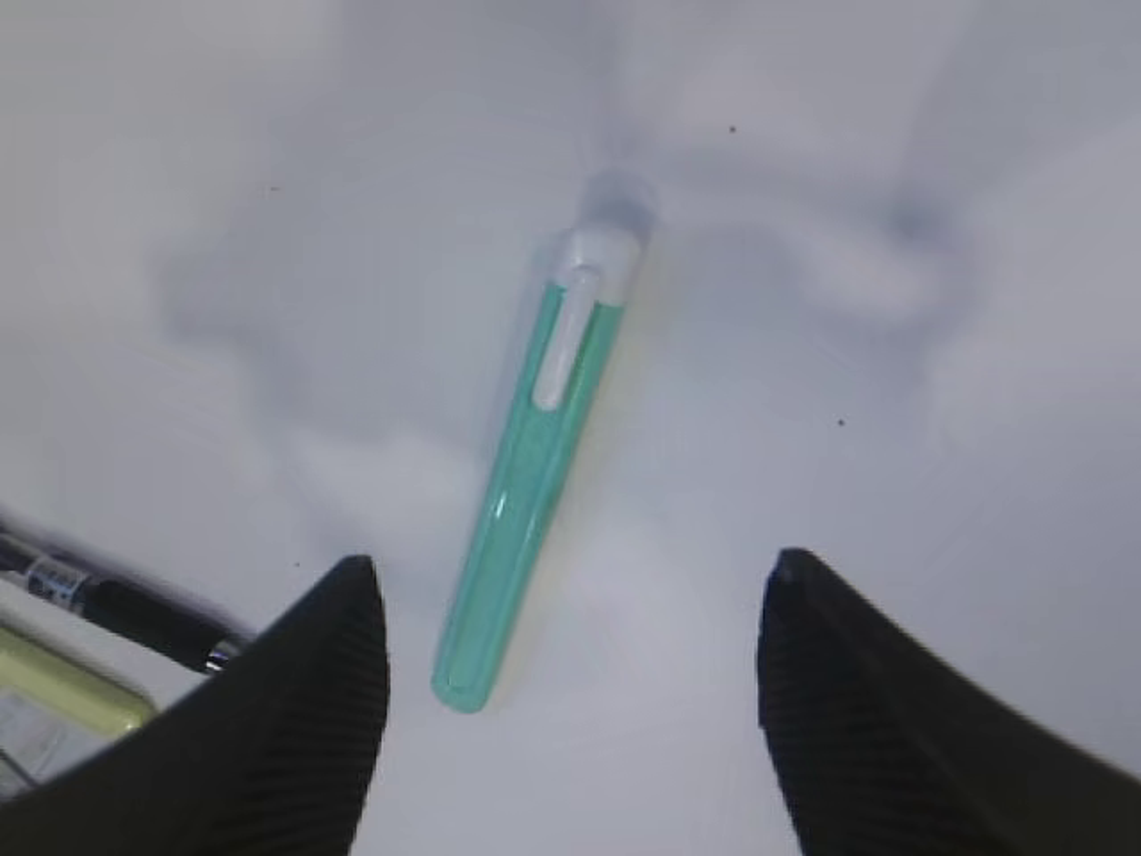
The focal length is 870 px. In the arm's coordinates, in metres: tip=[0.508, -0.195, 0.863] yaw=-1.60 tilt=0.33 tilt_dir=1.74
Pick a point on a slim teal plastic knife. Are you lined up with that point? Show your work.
Slim teal plastic knife: pixel (583, 298)
Where the gripper would land: (664, 374)
Gap right in the picture ≈ -0.014 m
Gap up in the picture ≈ 0.020 m
Picture right, in the arm's axes = (cos(yaw), sin(yaw)) = (cos(-1.60), sin(-1.60)) = (-0.029, -1.000)
Picture up, in the arm's axes = (-sin(yaw), cos(yaw)) = (1.000, -0.029)
Move = gap right * picture right + gap up * picture up = -0.014 * (-0.029, -1.000) + 0.020 * (1.000, -0.029) = (0.020, 0.013) m
Target = tip + move = (0.508, -0.195) + (0.020, 0.013) = (0.528, -0.182) m
Length of the move = sqrt(0.020^2 + 0.013^2) = 0.024 m
Lined up (within 0.02 m)? 0.024 >= 0.02, so no
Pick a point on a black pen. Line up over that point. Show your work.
Black pen: pixel (116, 605)
Where the gripper would land: (664, 374)
Gap right in the picture ≈ -0.141 m
Gap up in the picture ≈ -0.081 m
Picture right, in the arm's axes = (cos(yaw), sin(yaw)) = (cos(-1.60), sin(-1.60)) = (-0.029, -1.000)
Picture up, in the arm's axes = (-sin(yaw), cos(yaw)) = (1.000, -0.029)
Move = gap right * picture right + gap up * picture up = -0.141 * (-0.029, -1.000) + (-0.081) * (1.000, -0.029) = (-0.077, 0.143) m
Target = tip + move = (0.508, -0.195) + (-0.077, 0.143) = (0.431, -0.052) m
Length of the move = sqrt((-0.077)^2 + 0.143^2) = 0.162 m
Lined up before the move (within 0.02 m)? 0.162 >= 0.02, so no
